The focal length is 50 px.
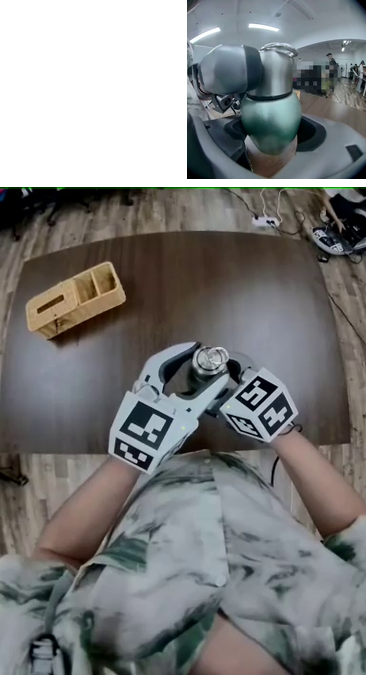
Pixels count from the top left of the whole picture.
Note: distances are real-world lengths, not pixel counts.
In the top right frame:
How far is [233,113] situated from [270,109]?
2173mm

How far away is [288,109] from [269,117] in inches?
1.27

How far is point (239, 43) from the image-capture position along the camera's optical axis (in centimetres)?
268.8

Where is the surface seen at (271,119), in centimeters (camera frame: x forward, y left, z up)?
(7.1, 0.6, -4.4)

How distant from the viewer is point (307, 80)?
1.799 meters

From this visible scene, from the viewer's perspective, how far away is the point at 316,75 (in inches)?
56.64

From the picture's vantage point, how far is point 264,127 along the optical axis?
0.070 metres

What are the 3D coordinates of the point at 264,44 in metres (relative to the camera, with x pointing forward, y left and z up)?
(3.719, 1.005, 3.915)

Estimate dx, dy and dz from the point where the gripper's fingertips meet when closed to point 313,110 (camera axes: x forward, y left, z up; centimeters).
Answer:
(27.2, -32.6, -12.5)

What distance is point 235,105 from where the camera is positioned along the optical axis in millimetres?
1143

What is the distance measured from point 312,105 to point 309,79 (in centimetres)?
161.3

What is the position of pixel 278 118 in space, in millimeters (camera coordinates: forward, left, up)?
(72, -3, -42)

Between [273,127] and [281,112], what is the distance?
26mm

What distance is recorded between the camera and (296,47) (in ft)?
7.839

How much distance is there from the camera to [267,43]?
3482mm

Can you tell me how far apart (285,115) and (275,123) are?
2.0 cm

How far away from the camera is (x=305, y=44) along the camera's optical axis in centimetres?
190.4

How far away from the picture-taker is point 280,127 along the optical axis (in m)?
0.070
